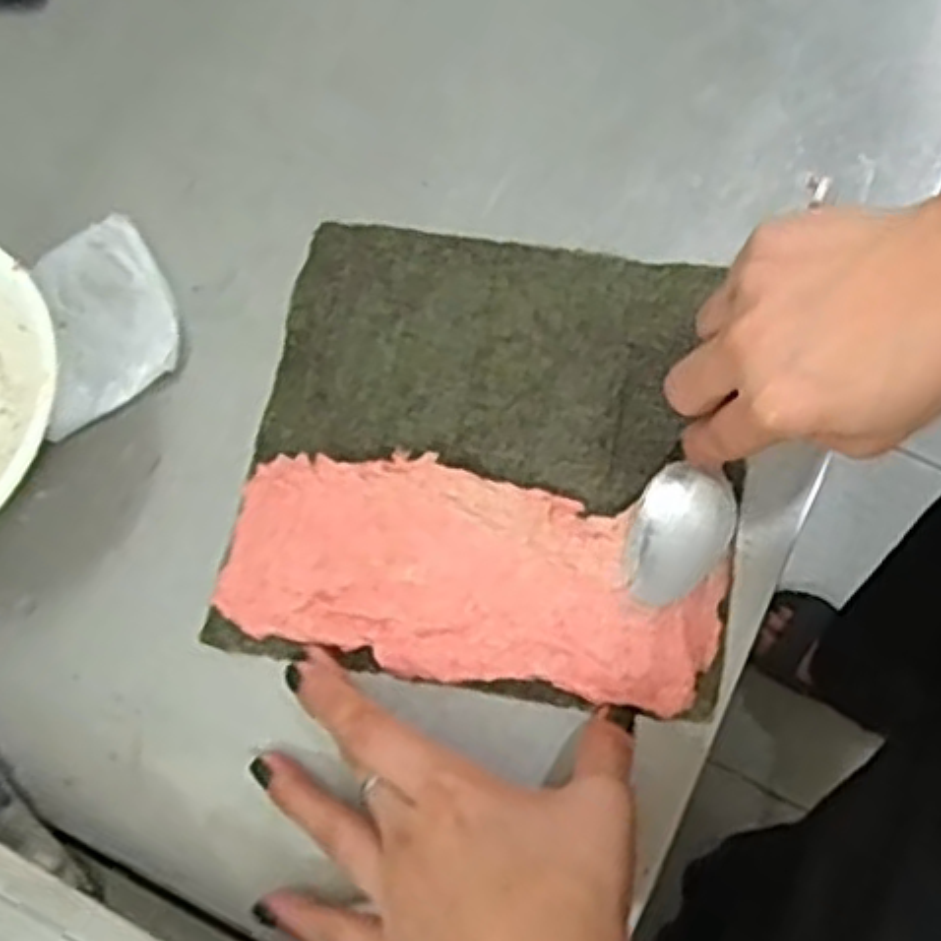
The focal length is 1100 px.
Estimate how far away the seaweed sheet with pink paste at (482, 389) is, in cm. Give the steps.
Edges: (274, 372), (675, 424)
Real size ~ 16.0 cm
Size in pixels = sqrt((675 - 274)**2 + (424 - 372)**2) = 404 px
Distance = focal length * real size / size in pixels = 1100 * 16.0 / 404 = 43.6 cm
